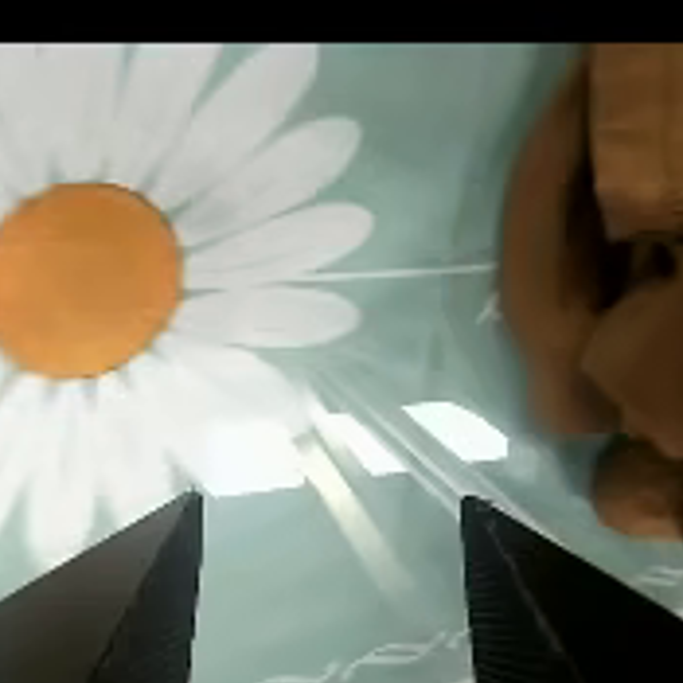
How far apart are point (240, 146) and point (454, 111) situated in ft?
0.168

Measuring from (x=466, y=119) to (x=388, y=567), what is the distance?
0.116 metres

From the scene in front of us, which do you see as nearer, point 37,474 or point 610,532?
point 37,474

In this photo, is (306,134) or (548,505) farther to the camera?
(548,505)

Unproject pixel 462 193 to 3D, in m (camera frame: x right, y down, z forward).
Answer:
(0.028, -0.034, 0.217)

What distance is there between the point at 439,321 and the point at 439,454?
37 mm

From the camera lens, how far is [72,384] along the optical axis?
186mm

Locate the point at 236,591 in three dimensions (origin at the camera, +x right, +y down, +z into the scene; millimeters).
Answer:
(-25, 60, 224)

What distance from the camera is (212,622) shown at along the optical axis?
0.732 feet

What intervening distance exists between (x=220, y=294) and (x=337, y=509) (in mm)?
66

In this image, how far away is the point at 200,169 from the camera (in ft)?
0.610

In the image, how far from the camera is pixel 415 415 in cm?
23.0

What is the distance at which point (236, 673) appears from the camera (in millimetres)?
233

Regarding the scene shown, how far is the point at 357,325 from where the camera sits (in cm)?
21.5

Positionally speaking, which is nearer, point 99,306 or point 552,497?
point 99,306

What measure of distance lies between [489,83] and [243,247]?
67 mm

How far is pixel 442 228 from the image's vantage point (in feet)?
0.712

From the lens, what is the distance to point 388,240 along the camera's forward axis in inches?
8.32

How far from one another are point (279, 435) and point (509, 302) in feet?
0.205

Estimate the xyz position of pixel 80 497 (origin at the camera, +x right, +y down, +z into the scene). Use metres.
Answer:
(-0.055, 0.033, 0.196)

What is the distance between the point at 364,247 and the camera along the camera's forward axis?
0.686 feet
